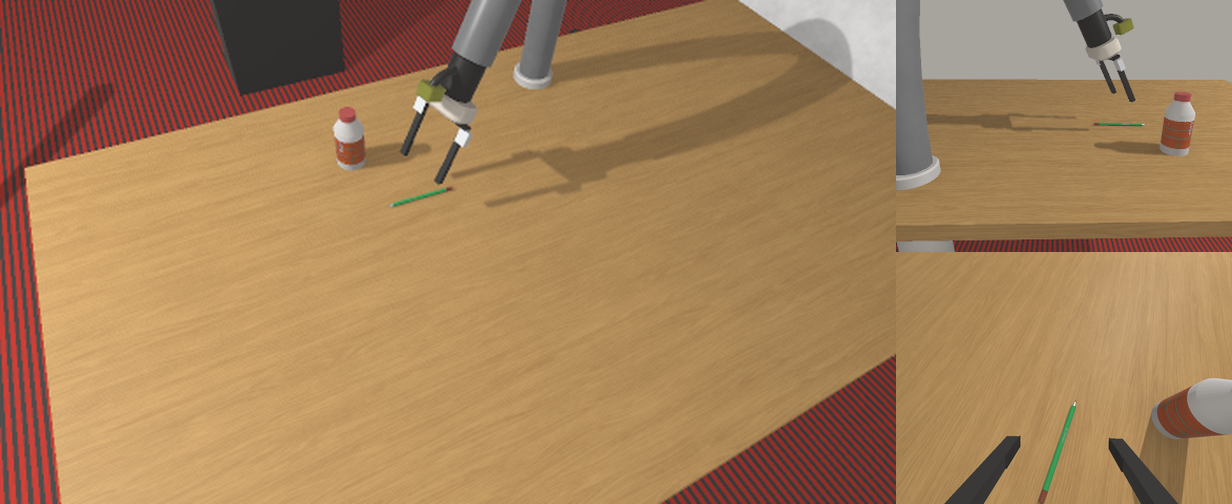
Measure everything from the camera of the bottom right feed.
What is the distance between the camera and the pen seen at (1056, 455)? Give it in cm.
19.5 cm.
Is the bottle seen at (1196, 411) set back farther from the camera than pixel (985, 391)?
No.
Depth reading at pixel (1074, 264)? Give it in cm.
39.2 cm.
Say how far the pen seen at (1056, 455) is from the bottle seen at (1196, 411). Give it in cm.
16.3 cm.
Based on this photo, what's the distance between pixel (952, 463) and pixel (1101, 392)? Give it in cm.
22.7 cm.
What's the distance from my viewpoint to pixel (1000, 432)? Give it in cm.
21.3 cm.
